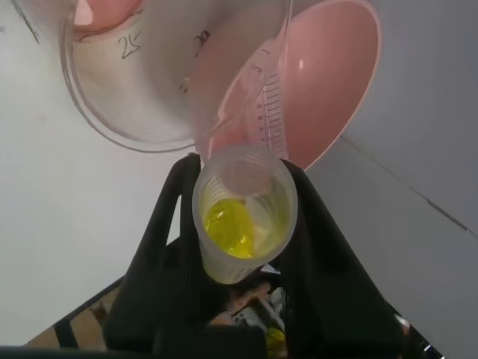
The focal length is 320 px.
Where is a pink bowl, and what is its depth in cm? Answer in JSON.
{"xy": [334, 40], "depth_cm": 23.6}
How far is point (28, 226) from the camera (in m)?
0.25
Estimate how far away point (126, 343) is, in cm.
6.6
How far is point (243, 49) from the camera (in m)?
0.17
